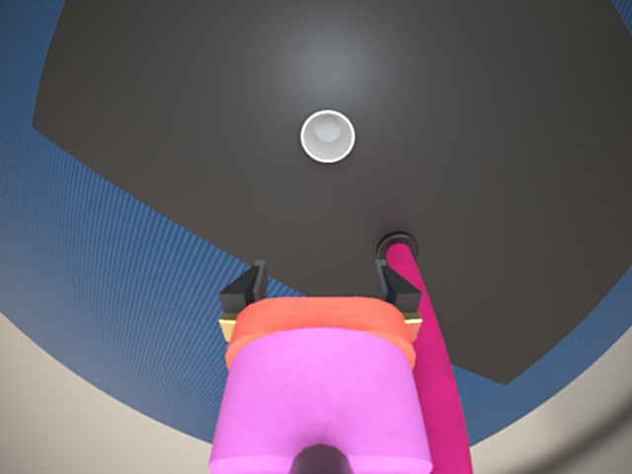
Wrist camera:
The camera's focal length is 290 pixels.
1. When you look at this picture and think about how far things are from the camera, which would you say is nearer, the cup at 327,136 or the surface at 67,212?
the cup at 327,136
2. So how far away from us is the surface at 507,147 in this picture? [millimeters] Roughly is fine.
489 mm
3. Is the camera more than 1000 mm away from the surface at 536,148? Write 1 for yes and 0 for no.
0
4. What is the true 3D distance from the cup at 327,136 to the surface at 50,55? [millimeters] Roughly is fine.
716 mm
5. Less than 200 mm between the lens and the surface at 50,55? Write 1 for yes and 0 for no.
0
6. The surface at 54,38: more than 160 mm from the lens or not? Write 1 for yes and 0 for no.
1
